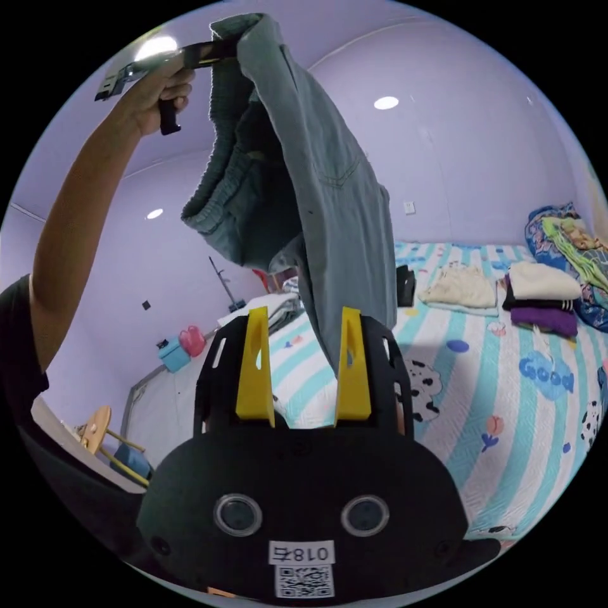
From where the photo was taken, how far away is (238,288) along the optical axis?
8.279 feet

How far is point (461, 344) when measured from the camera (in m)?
0.404

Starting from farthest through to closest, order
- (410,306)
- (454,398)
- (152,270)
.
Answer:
(152,270)
(410,306)
(454,398)

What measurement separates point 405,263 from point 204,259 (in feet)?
7.809

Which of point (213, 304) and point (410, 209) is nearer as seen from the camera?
point (410, 209)

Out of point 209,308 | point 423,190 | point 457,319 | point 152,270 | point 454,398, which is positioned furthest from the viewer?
point 209,308

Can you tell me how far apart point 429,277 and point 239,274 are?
2.364 m

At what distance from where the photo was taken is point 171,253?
75.04 inches

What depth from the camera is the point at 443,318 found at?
51.9 cm

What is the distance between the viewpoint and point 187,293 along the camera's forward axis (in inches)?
85.51

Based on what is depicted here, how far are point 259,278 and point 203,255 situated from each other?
34.92 inches

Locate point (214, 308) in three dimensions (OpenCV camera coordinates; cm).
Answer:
(-135.8, -4.7, 244.8)

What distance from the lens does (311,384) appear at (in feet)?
1.633

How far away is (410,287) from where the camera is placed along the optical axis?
27.89 inches

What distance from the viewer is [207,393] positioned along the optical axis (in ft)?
0.215

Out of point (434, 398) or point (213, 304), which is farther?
point (213, 304)

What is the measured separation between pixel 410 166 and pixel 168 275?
9.442 ft

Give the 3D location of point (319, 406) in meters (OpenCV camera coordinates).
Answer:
(0.033, 0.244, 0.424)

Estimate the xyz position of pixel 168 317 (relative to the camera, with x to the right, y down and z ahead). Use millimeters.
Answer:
(-1945, 80, 2089)

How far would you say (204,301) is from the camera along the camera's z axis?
2340 mm

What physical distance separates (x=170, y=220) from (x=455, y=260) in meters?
2.985

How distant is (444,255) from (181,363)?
10.189 feet
